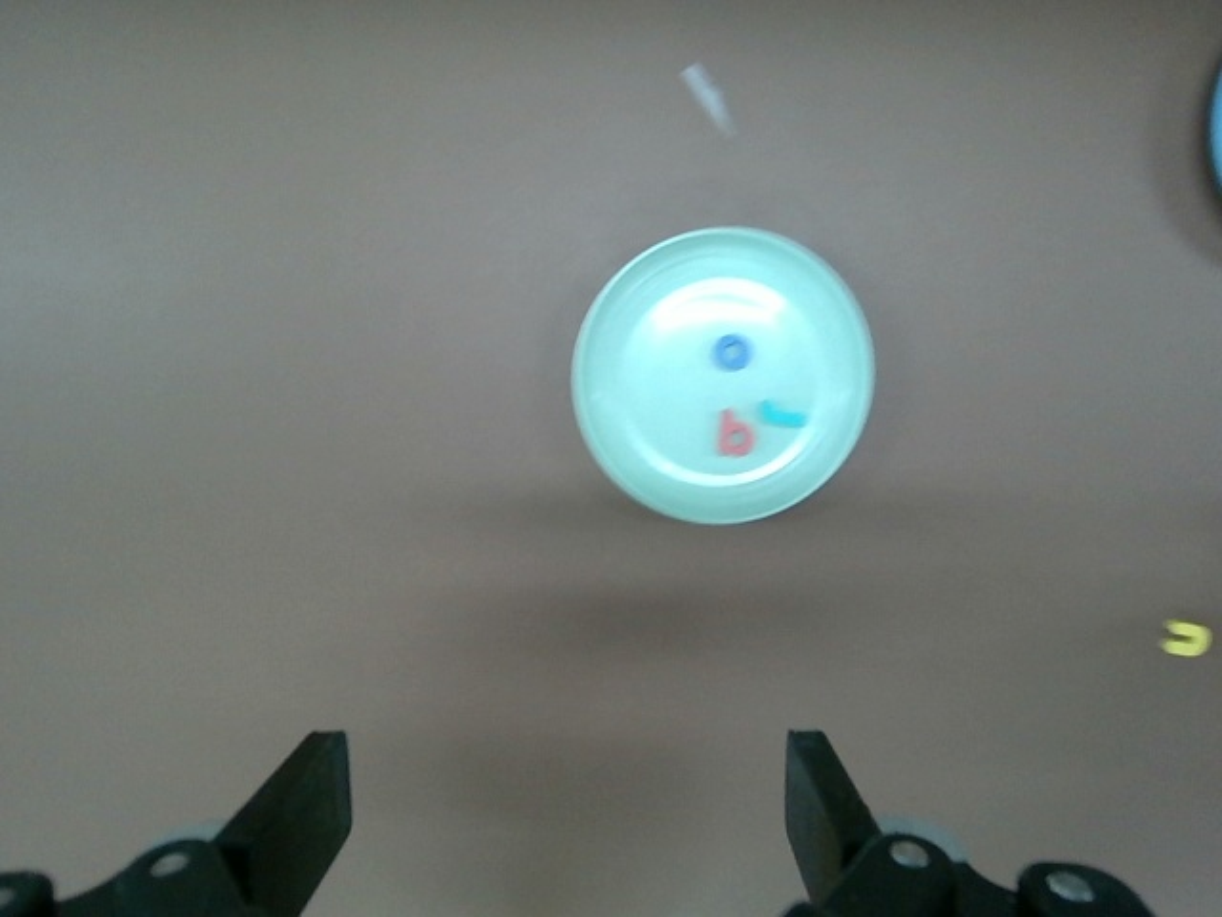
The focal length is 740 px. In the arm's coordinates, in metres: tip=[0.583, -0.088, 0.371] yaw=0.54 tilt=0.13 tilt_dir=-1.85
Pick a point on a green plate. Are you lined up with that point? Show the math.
Green plate: at (722, 358)
Where the gripper would land: (651, 463)
Gap right in the picture ≈ 0.049 m
Gap up in the picture ≈ 0.072 m
Picture right, in the arm's axes = (cos(yaw), sin(yaw)) = (cos(0.54), sin(0.54)) = (0.858, 0.514)
Picture up, in the arm's axes = (-sin(yaw), cos(yaw)) = (-0.514, 0.858)
Move = gap right × picture right + gap up × picture up = 0.049 × (0.858, 0.514) + 0.072 × (-0.514, 0.858) = (0.005, 0.087) m
Goal = tip + move = (0.583, -0.088) + (0.005, 0.087) = (0.588, -0.001) m
Length of the move = √(0.005² + 0.087²) = 0.087 m
Lined up (within 0.02 m)? 0.087 ≥ 0.02, so no
